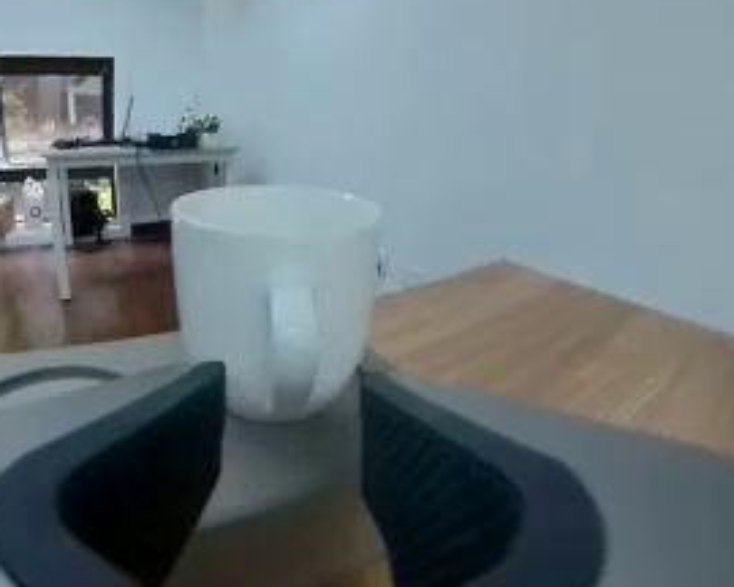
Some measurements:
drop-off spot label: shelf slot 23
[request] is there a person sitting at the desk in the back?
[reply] no, nobody is sitting there.
[request] Tell me which of the cup @ 275,292 and the spot at pixel 205,72 sits nearer to the lens.
[reply] Closer: the cup @ 275,292
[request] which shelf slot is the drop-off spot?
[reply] slot 23
[request] Where along the depth axis is the spot at pixel 110,267, counting from the camera? Roughly is fine.
[reply] I'd estimate 2253 millimetres.
[request] From the camera's point of view, which is nearer: the spot at pixel 137,221 or the spot at pixel 444,327?
[reply] Closer: the spot at pixel 444,327
[request] Give me the range from the camera to the spot at pixel 602,74. Roughly is fine.
[reply] Somewhere near 817 millimetres.
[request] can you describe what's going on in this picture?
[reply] a white mug sits right in front of a dark two-fingered gripper, with its handle facing the camera. it's on a grey surface next to some light wood. in the background there's a pale wall, a white desk with a plant and other stuff on it, and a window.
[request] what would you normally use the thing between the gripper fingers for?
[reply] drinking coffee or tea
